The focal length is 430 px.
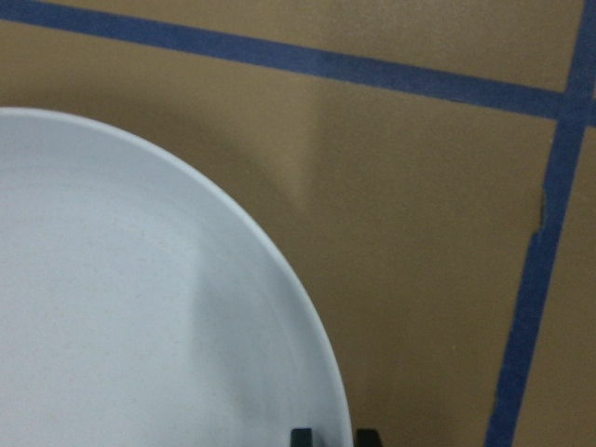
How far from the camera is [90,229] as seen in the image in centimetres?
16.5

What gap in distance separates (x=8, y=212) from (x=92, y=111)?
0.051 metres

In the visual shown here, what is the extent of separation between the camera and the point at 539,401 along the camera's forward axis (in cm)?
15.5

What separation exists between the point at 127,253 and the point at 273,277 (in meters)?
0.059

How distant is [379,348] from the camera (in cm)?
16.1

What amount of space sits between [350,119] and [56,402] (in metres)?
0.160

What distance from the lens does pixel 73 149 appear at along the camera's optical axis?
0.500 feet

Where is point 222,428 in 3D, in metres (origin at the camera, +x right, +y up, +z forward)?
(-0.029, -0.079, 0.164)

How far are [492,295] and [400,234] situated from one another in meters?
0.040

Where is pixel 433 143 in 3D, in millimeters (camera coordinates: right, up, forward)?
(49, 29, 158)

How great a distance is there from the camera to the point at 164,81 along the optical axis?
0.167 metres

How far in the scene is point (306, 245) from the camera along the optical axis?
0.533 feet

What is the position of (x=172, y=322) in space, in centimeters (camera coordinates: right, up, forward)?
(-4.9, -3.9, 16.6)

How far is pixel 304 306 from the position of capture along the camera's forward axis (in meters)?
0.146

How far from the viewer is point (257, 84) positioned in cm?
16.4

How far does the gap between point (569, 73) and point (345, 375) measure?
13.7 cm

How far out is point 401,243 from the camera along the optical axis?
159 millimetres

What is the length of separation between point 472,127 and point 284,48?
0.075m
